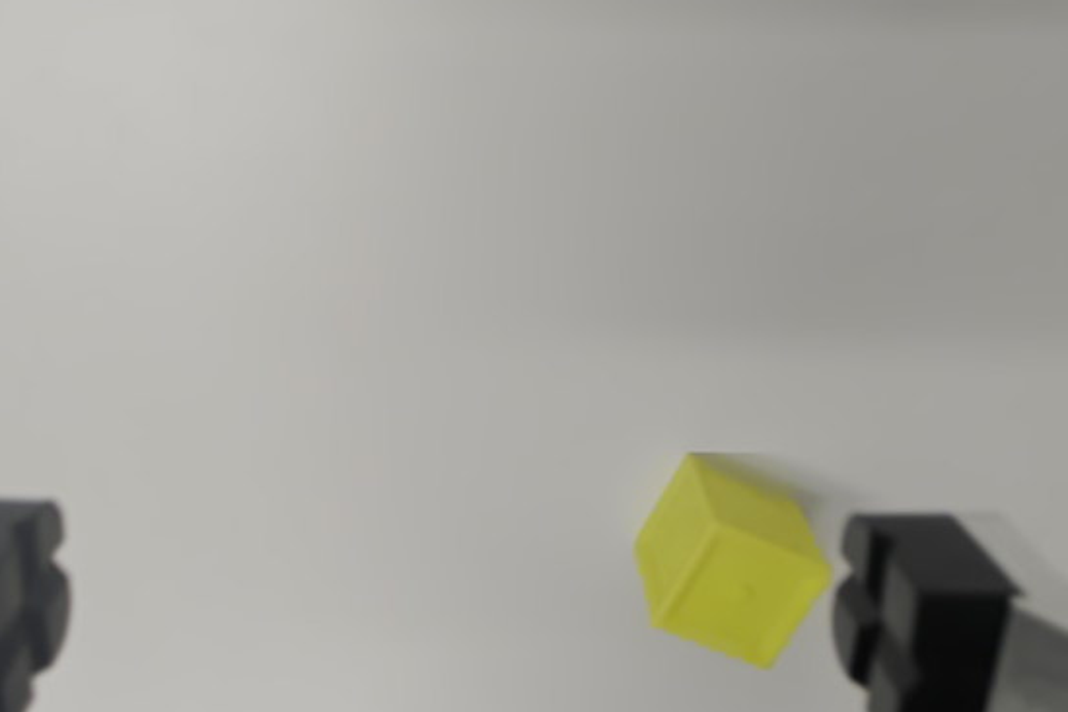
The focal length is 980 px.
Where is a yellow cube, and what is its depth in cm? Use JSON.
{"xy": [730, 561], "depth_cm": 39.2}
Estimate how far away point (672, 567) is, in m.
0.406
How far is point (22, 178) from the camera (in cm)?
40.7
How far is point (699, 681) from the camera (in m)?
0.477
